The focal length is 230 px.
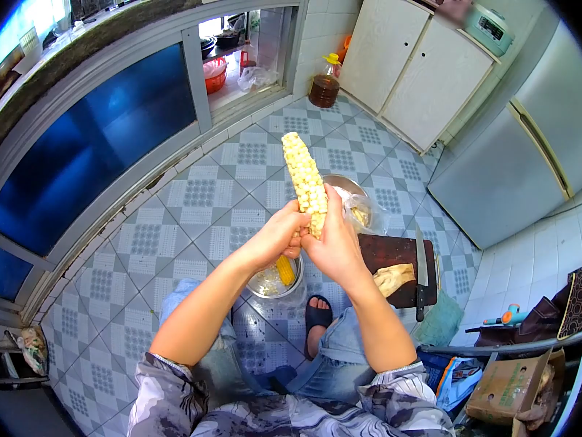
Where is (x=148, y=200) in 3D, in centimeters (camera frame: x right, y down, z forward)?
(-62.4, -8.5, 84.1)

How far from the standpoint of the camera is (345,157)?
42.06 inches

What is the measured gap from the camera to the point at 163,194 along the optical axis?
33.72 inches

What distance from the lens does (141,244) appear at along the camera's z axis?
752 millimetres

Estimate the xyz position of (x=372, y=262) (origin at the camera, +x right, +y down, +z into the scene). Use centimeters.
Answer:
(26.8, 14.3, 69.5)

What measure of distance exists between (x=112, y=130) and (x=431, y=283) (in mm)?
1233

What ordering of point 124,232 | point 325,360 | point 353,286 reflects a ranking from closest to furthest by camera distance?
point 353,286 < point 325,360 < point 124,232

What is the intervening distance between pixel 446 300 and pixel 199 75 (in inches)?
55.89

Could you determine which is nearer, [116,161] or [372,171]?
[116,161]

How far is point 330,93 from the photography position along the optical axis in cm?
115.8

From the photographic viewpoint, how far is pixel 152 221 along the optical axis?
79.7cm

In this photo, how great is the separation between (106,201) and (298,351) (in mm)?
930

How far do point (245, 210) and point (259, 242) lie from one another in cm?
63.6

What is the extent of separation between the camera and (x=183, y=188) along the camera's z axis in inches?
34.51

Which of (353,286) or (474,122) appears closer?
(353,286)

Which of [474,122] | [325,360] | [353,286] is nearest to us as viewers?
[353,286]

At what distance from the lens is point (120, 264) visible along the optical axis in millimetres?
712

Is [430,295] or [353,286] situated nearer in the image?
[353,286]

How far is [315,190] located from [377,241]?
496 mm

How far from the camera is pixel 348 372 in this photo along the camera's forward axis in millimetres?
341

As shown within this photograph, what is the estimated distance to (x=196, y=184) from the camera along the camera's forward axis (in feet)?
2.94

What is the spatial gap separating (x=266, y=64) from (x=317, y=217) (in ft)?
4.03

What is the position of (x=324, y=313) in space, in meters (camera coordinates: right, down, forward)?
(0.116, 0.325, 0.721)
